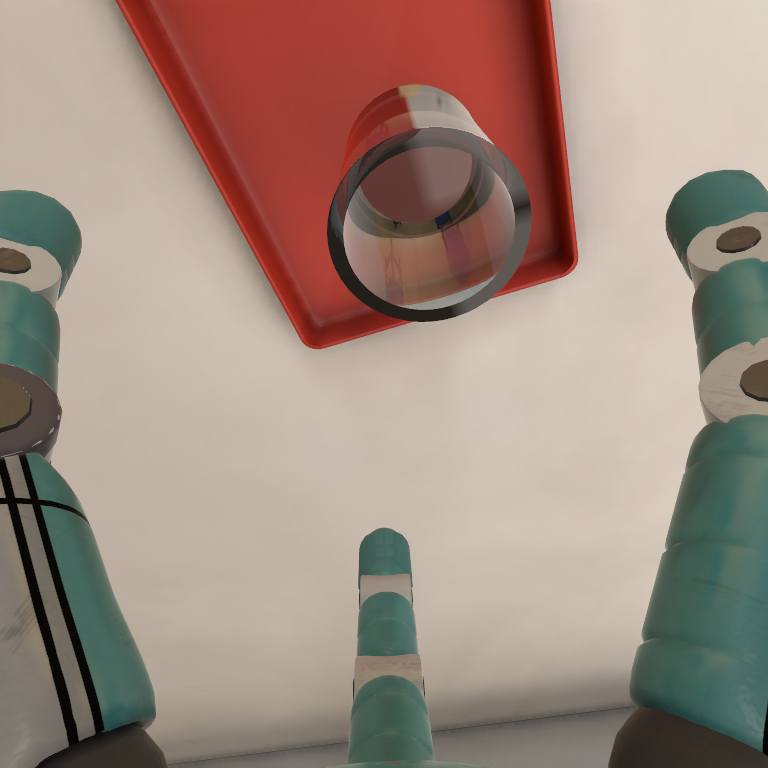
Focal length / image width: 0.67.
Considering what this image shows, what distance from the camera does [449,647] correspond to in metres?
0.634

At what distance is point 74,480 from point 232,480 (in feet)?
0.409

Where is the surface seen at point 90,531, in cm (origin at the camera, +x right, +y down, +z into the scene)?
(-3.3, 1.7, 5.9)

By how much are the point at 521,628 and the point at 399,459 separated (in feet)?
1.078

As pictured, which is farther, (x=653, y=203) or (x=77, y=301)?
(x=77, y=301)

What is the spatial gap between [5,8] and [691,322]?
39.4cm

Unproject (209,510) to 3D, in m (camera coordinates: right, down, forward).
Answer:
(-0.149, 0.108, 0.450)

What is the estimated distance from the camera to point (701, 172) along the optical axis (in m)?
0.275

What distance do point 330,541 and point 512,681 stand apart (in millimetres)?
404

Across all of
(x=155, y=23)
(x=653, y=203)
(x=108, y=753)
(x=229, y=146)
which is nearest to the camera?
(x=108, y=753)

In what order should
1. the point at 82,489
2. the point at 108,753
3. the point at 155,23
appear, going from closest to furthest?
the point at 108,753, the point at 155,23, the point at 82,489

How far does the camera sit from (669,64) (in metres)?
0.243

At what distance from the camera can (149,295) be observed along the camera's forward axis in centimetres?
31.4

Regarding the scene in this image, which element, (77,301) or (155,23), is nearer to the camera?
(155,23)

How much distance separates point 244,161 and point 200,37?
53 millimetres

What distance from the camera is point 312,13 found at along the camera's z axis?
225mm

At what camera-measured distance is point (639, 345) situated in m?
0.348

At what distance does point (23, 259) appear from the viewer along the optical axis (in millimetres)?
78

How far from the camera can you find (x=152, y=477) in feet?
1.378

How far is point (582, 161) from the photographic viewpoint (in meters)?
0.270

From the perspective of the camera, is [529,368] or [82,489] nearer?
[529,368]

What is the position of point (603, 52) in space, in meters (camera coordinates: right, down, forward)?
(0.100, -0.151, 0.239)

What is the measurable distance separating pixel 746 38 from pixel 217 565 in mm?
534
